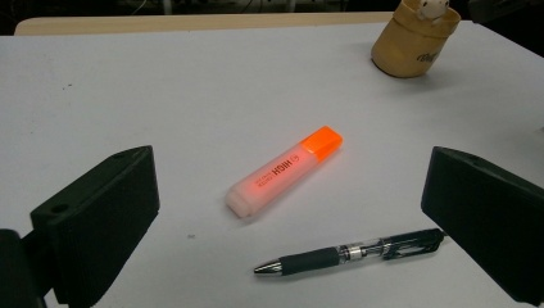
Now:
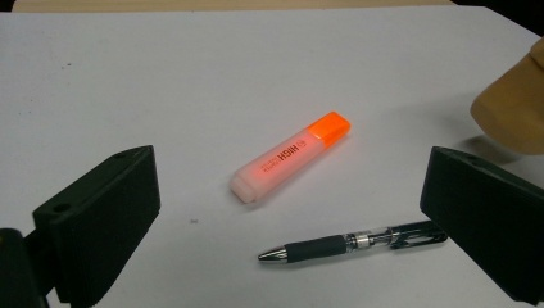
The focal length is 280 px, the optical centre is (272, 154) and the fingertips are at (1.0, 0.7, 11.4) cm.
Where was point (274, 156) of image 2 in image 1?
[269, 171]
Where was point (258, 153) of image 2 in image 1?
[253, 168]
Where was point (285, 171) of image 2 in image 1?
[279, 185]
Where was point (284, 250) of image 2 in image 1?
[279, 263]
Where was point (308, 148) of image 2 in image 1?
[301, 162]
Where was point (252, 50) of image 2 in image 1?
[247, 68]
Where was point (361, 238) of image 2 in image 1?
[353, 249]
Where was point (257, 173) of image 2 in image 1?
[252, 189]
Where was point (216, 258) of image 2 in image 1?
[212, 272]
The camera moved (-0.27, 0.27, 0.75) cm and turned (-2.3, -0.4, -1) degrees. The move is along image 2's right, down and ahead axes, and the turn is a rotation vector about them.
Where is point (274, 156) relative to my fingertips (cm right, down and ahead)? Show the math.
Same point in image 1: (269, 171)
Lens distortion: small
With the camera's turn undone = (269, 171) rotated by (2.3, 0.4, 1) degrees = (271, 160)
Parallax in y = 160 - 156 = 4 px, too small to triangulate
Depth ≈ 20.1 cm
Right of the camera = (x - centre x) · depth / focal length = (274 - 272) · 20.1 / 280 = 0.1 cm
Down from the camera = (y - centre y) · depth / focal length = (156 - 154) · 20.1 / 280 = 0.1 cm
From the fingertips = (right, down, depth) - fingertips = (0.1, 0.1, 20.1) - (1.0, 0.7, 11.4) = (-0.9, -0.6, 8.7) cm
Between the fingers? no
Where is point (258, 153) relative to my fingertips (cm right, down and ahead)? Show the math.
Same point in image 1: (253, 168)
Lens distortion: small
With the camera's turn undone = (253, 168) rotated by (2.3, 0.4, 1) degrees = (255, 156)
Parallax in x = 255 - 258 = -3 px, too small to triangulate
Depth ≈ 22.1 cm
Right of the camera = (x - centre x) · depth / focal length = (258 - 272) · 22.1 / 280 = -1.1 cm
Down from the camera = (y - centre y) · depth / focal length = (153 - 154) · 22.1 / 280 = -0.1 cm
From the fingertips = (right, down, depth) - fingertips = (-1.1, -0.1, 22.1) - (1.0, 0.7, 11.4) = (-2.1, -0.8, 10.7) cm
Between the fingers? no
